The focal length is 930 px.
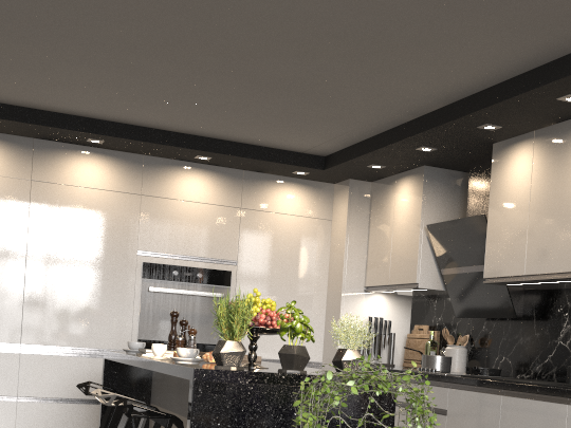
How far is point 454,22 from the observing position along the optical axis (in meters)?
3.95

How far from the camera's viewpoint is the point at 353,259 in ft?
23.1

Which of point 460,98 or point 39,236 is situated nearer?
point 460,98

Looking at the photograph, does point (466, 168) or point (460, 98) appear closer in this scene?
point (460, 98)

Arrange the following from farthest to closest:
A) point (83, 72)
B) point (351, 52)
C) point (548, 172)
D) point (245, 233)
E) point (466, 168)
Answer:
point (245, 233) → point (466, 168) → point (83, 72) → point (548, 172) → point (351, 52)

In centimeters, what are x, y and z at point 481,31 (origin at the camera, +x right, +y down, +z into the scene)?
(83, -77, 401)

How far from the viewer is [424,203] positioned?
20.8ft

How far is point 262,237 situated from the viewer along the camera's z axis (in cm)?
714

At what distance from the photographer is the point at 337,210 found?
7.26 metres

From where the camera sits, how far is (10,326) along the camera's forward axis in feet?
21.2

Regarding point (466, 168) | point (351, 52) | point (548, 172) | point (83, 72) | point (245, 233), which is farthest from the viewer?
point (245, 233)

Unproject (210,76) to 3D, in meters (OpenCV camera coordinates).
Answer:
(-0.38, -0.71, 5.11)

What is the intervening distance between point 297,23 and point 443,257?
2.48 m

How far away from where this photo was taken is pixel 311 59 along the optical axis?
15.2 ft

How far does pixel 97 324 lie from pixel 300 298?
5.04 ft

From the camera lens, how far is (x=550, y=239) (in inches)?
191

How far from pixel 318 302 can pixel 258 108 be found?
6.79 feet

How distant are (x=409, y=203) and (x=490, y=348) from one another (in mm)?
1176

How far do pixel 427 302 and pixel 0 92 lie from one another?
3233mm

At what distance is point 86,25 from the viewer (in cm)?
450

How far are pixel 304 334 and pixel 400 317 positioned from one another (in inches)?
130

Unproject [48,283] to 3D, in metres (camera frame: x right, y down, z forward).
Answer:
(-1.63, 0.49, 6.59)

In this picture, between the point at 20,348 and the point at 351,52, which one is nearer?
the point at 351,52
